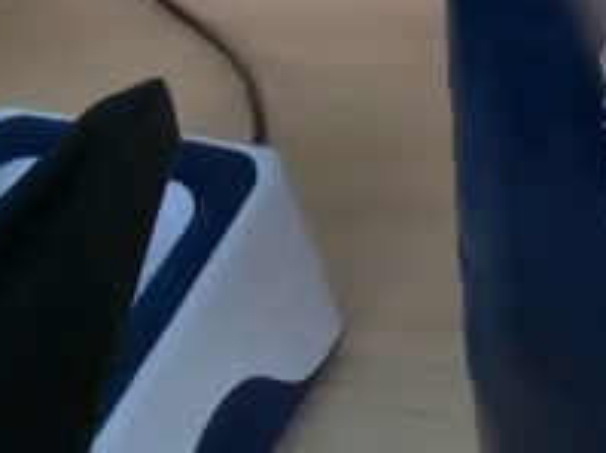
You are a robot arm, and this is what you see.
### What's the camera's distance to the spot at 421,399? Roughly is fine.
~27 centimeters

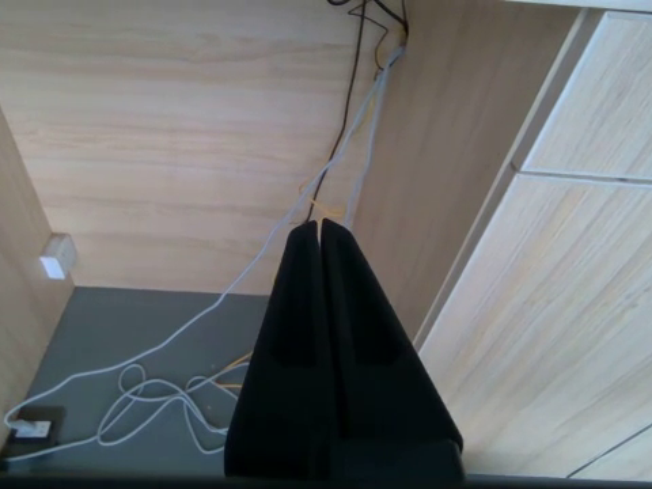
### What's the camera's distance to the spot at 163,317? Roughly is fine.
~116 centimeters

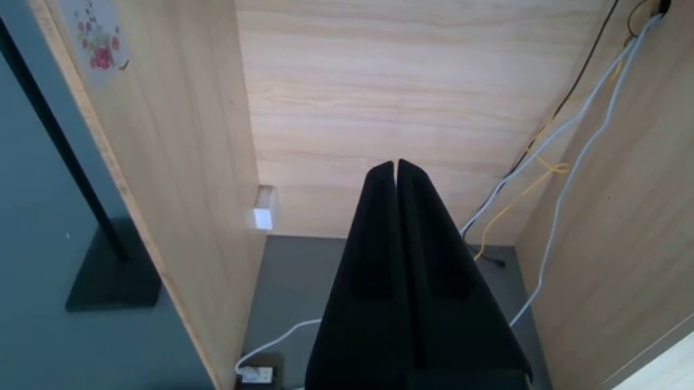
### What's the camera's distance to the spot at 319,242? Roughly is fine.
~123 centimeters

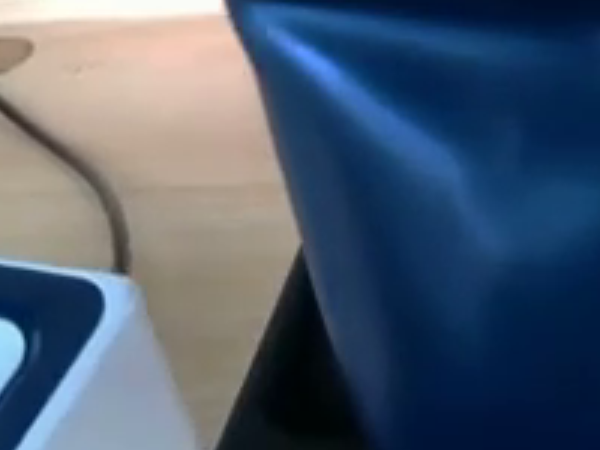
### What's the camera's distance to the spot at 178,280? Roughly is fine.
~33 centimeters

